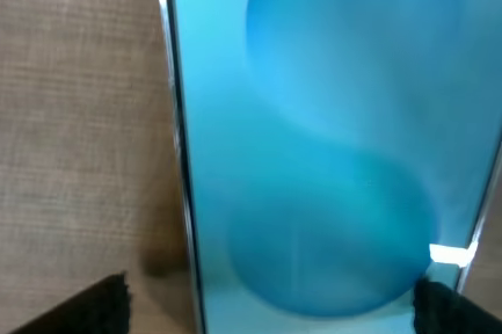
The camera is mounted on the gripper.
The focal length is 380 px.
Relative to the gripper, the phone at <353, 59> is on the right.
